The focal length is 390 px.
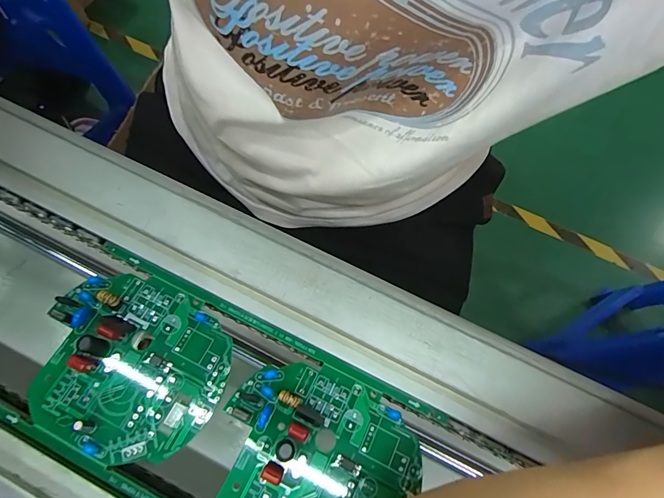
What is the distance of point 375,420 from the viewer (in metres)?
0.194

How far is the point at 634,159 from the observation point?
44.23 inches

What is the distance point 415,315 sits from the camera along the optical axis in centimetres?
20.4

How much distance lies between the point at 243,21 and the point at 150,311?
158 mm

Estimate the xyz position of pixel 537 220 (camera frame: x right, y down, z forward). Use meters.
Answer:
(0.576, -0.080, 1.090)

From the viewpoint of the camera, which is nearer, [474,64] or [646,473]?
[646,473]

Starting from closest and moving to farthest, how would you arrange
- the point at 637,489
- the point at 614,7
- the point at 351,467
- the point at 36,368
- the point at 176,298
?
the point at 637,489 → the point at 614,7 → the point at 351,467 → the point at 176,298 → the point at 36,368

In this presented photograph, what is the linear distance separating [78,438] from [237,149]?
0.717 ft

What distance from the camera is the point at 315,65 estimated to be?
201 mm

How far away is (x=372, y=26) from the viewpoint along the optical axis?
0.576ft

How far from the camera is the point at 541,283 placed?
40.60 inches

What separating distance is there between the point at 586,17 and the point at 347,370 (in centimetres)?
18.6

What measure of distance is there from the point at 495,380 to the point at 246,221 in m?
0.154

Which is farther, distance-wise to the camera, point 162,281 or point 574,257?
point 574,257

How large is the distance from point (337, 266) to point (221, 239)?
0.066m

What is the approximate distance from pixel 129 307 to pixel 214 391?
0.210 feet

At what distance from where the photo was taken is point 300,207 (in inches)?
14.05

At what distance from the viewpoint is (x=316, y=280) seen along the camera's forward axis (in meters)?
0.208

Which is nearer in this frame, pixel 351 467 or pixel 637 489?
pixel 637 489

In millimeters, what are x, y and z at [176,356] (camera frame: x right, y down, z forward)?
(-80, 55, 199)

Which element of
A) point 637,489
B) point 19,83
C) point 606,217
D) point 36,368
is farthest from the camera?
point 606,217

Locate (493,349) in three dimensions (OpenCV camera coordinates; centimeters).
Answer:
(8.3, 5.1, 19.9)

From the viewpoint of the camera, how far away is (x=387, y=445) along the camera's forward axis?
0.190m
